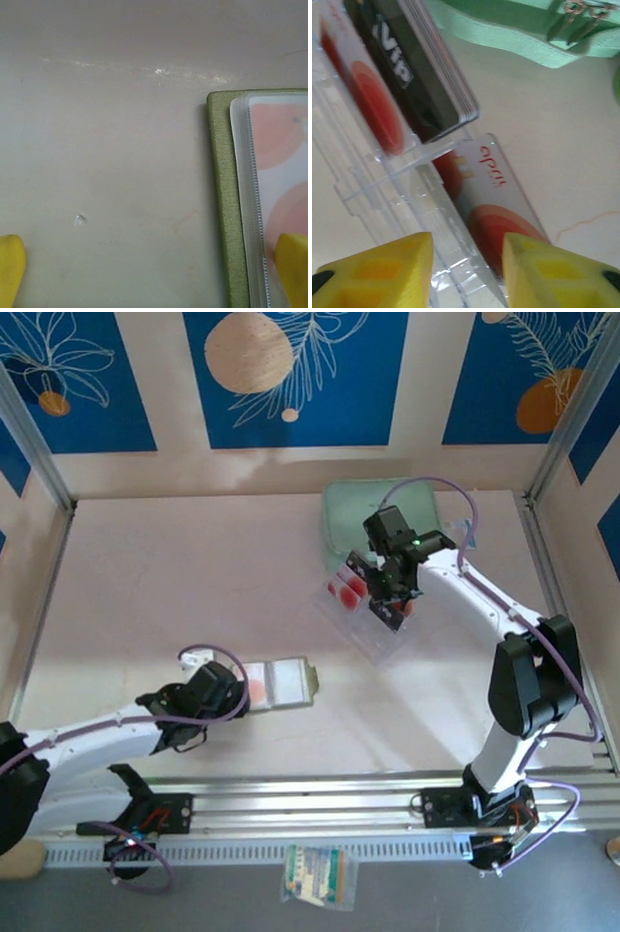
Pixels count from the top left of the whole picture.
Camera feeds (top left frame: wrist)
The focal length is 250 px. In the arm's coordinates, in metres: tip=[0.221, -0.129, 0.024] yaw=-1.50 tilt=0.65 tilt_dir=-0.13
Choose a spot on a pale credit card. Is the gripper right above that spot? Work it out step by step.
Pale credit card: at (299, 173)
Going straight down, the gripper lands at: (144, 241)
Error right in the picture: about 0.061 m
Error up in the picture: about 0.028 m
Picture right, in the arm's axes = (cos(yaw), sin(yaw)) = (cos(-1.50), sin(-1.50)) = (0.071, -0.997)
Picture up, in the arm's axes = (-sin(yaw), cos(yaw)) = (0.997, 0.071)
Move = error right * picture right + error up * picture up = 0.061 * (0.071, -0.997) + 0.028 * (0.997, 0.071) = (0.032, -0.059) m
New position = tip + move = (0.221, -0.129) + (0.032, -0.059) = (0.253, -0.188) m
Distance to move = sqrt(0.032^2 + (-0.059)^2) = 0.067 m
Lined up (within 0.02 m)? 0.067 >= 0.02, so no
